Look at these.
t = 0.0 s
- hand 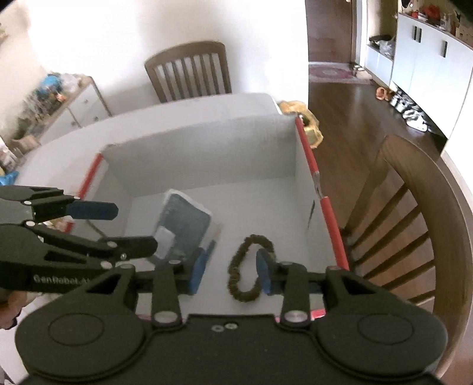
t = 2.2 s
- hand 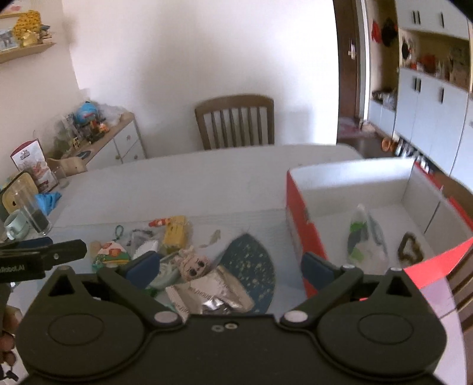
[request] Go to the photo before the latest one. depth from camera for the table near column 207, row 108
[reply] 48.9 cm
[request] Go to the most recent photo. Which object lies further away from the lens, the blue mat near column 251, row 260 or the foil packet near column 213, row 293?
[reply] the blue mat
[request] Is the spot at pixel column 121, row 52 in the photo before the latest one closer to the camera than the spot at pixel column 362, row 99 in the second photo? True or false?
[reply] true
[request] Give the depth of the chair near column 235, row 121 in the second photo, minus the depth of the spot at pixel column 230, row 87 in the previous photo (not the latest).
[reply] 17.1 cm
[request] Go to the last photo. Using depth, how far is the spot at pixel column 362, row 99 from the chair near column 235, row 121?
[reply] 229.3 cm
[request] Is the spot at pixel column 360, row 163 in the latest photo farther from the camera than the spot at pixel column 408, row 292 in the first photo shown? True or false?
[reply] false
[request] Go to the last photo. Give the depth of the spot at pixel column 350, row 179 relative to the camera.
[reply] 34.9 cm
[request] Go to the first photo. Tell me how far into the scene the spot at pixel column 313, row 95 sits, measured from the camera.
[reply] 179.0 cm
